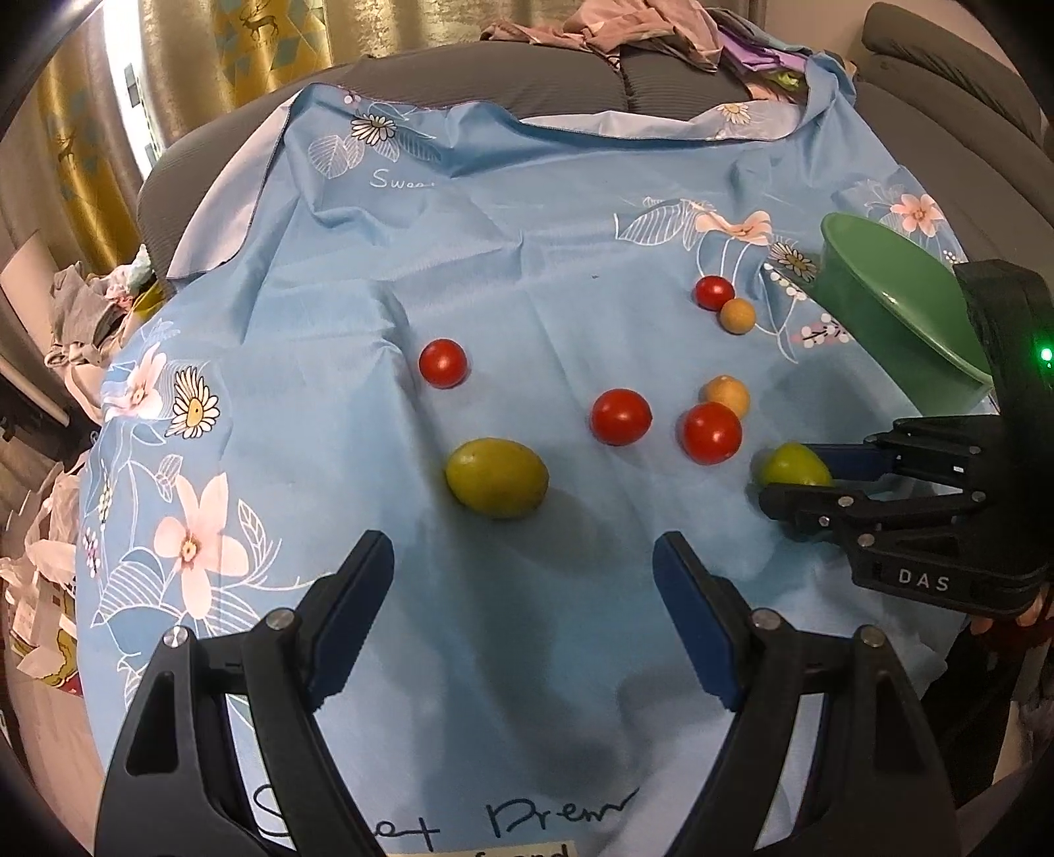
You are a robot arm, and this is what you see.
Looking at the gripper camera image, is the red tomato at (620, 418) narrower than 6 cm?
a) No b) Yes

b)

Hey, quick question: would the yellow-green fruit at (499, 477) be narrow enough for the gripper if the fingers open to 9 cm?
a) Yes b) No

a)

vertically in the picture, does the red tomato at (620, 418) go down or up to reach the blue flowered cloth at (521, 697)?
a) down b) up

a)

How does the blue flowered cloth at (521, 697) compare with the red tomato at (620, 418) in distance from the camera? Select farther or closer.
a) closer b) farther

a)

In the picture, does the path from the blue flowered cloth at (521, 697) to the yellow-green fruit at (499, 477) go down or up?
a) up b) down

a)

